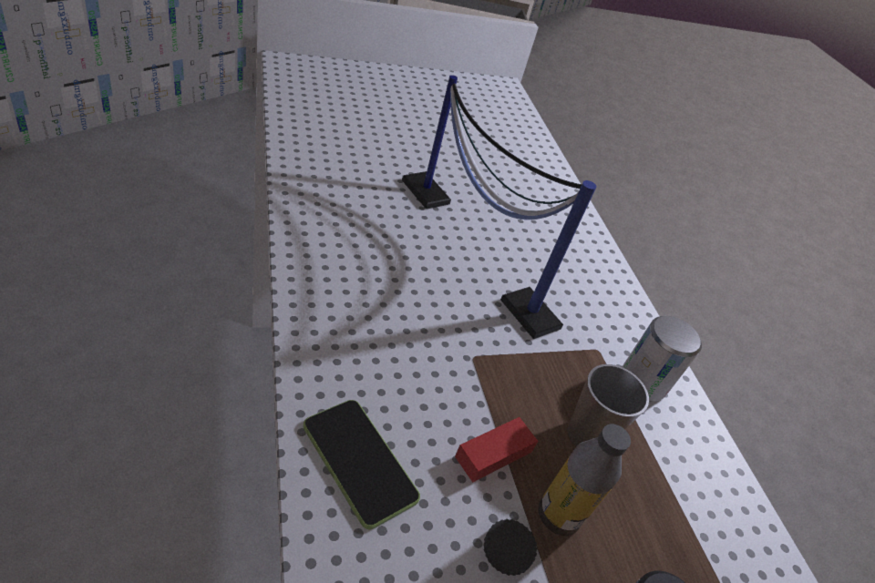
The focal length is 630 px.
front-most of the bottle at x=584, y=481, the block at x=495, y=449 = the bottle
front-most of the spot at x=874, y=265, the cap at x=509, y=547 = the cap at x=509, y=547
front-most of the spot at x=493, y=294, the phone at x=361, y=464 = the phone at x=361, y=464
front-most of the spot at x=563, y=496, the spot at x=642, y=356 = the spot at x=563, y=496
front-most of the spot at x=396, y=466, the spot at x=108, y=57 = the spot at x=396, y=466
